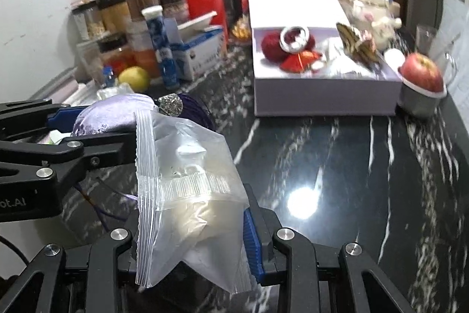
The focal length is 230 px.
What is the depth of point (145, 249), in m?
0.073
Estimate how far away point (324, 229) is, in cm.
17.3
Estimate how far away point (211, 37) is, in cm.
42.0
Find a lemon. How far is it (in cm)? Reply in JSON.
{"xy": [136, 77], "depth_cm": 38.3}
